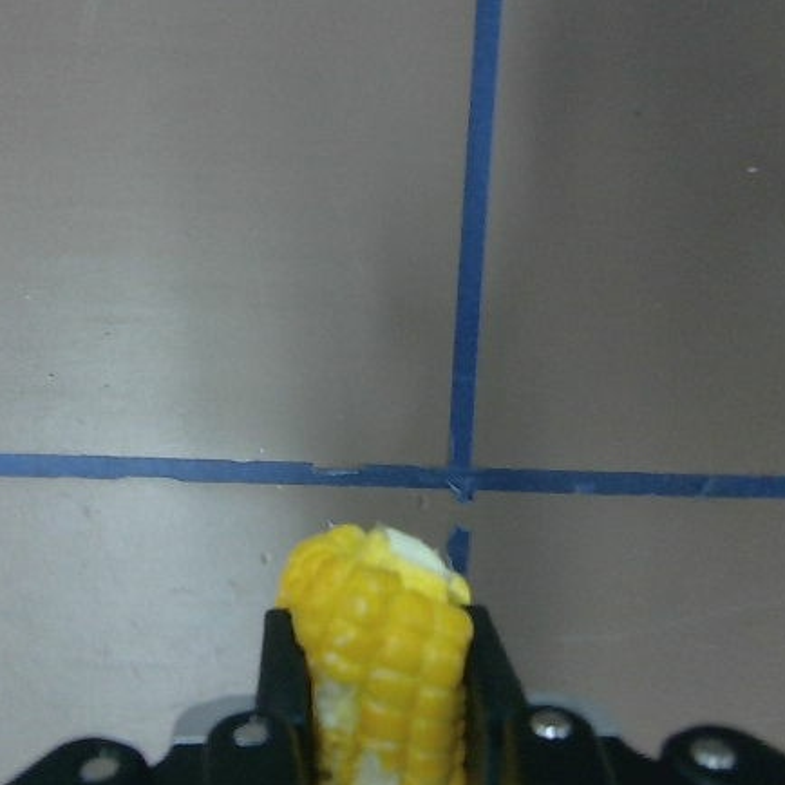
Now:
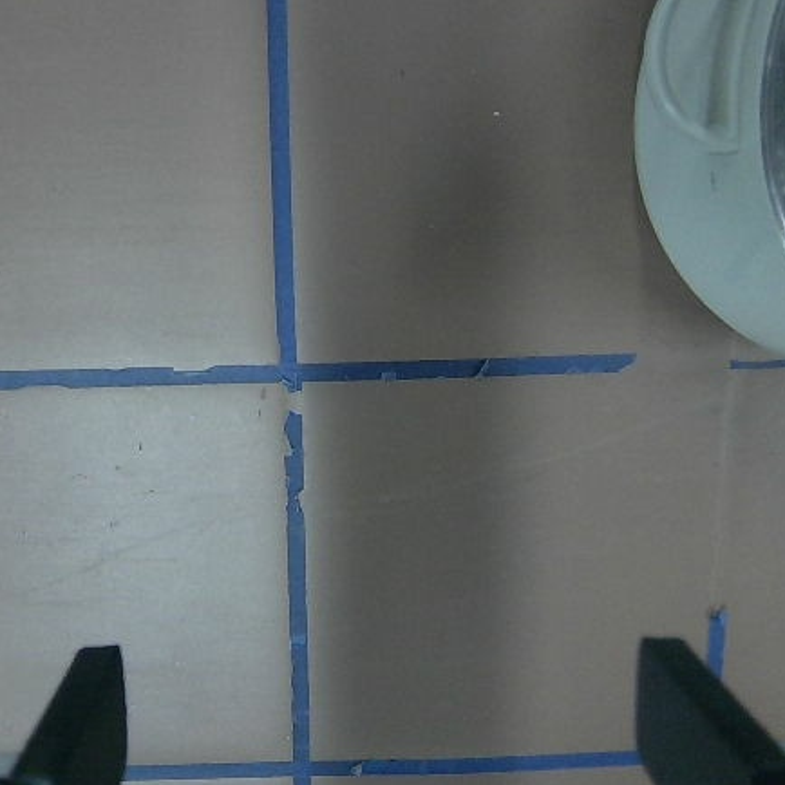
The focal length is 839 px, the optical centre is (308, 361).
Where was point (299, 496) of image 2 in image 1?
hidden
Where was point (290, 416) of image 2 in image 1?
[456, 532]
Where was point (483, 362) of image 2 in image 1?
[706, 480]
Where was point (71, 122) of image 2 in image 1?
[212, 151]
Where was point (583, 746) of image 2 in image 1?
out of view
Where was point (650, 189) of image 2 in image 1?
out of view
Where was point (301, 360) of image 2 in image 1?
[475, 465]
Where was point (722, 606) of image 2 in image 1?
out of view
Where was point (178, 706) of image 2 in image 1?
out of view
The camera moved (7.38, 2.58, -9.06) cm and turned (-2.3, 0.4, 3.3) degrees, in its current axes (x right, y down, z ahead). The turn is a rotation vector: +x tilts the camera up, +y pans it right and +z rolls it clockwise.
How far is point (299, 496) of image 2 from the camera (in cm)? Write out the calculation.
Match in image 1: hidden, so can't triangulate
Depth ~ 46.2 cm
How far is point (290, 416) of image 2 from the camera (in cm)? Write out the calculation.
Match in image 1: (456, 532)
Lens distortion: small
Without the rotation = (456, 532) rotated by (2.3, -0.4, -3.3) degrees = (457, 488)
Parallax in x = 457 - 290 = 167 px
Pixels from centre = 457 - 308 = 149 px
Depth = (focal length * move right - pixels from centre * move ahead) / parallax = (839 * 7.38 - 149 * (-9.06)) / 167 = (6191.82 - (-1349.94)) / 167 = 7541.76 / 167 = 45.2 cm
